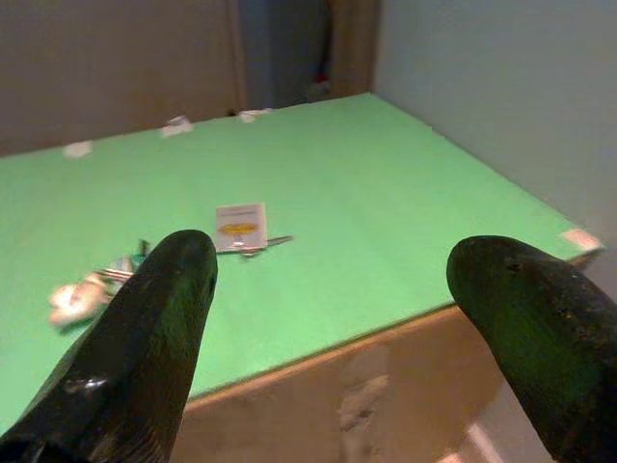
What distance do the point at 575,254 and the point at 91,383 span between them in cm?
43.3

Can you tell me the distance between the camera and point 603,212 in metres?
0.373

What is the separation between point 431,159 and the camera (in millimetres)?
520

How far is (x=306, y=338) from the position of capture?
0.301 meters

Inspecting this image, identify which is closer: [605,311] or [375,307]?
[605,311]

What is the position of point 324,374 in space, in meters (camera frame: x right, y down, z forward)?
(0.015, 0.120, 0.307)

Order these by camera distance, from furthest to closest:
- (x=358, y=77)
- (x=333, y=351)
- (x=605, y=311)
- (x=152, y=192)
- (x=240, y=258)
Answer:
(x=358, y=77) → (x=152, y=192) → (x=240, y=258) → (x=333, y=351) → (x=605, y=311)

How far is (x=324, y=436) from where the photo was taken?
1.287 ft

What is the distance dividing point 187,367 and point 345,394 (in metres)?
0.301

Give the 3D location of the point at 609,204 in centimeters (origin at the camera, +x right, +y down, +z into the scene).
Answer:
(28.7, -1.7, 36.6)

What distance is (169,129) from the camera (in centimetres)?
60.5

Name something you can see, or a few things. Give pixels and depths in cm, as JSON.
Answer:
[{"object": "tag", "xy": [239, 225], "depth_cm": 40.5}, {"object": "keys", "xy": [90, 292], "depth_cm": 31.4}]

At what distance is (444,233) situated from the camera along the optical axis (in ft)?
1.303

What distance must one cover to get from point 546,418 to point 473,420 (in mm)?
696

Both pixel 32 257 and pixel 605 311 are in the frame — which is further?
pixel 32 257

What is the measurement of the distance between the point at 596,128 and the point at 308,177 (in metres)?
0.296

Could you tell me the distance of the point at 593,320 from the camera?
6.2 cm

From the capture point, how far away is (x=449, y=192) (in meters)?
0.456
